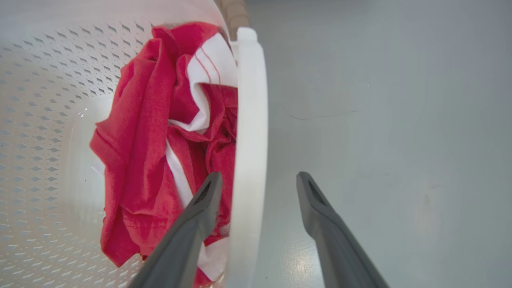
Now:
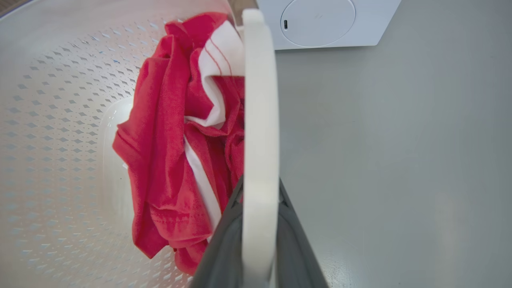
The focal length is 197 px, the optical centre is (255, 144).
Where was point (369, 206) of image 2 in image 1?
[367, 254]
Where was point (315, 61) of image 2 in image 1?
[278, 15]
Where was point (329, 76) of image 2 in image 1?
[303, 41]
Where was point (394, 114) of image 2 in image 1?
[405, 104]
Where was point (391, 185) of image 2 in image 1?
[399, 219]
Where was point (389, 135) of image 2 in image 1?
[397, 139]
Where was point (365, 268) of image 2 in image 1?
out of view
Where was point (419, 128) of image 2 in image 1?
[443, 127]
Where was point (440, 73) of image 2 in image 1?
[472, 38]
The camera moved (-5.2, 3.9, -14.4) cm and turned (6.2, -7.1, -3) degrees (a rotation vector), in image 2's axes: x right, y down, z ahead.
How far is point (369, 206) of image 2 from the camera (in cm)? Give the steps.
Same point in image 1: (367, 254)
Lens distortion: small
Without the rotation = (367, 254) rotated by (-6.2, 7.1, 3) degrees = (405, 303)
Disparity in y = 303 - 206 = 97 px
Pixels from centre = 303 - 144 = 159 px
Depth = (focal length · move down - pixels from centre · move ahead) / disparity = (197 · 3.9 - 159 · (-14.4)) / 97 = (768.3 - (-2289.6)) / 97 = 3057.9 / 97 = 31.5 cm
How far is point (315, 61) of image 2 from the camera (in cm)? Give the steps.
Same point in image 1: (278, 15)
Lens distortion: small
Without the rotation = (278, 15) rotated by (-6.2, 7.1, 3) degrees = (307, 43)
Disparity in y = 43 - 61 = -18 px
Pixels from centre = 43 - 144 = -101 px
Depth = (focal length · move down - pixels from centre · move ahead) / disparity = (197 · 3.9 - (-101) · (-14.4)) / (-18) = (768.3 - 1454.4) / (-18) = -686.1 / (-18) = 38.1 cm
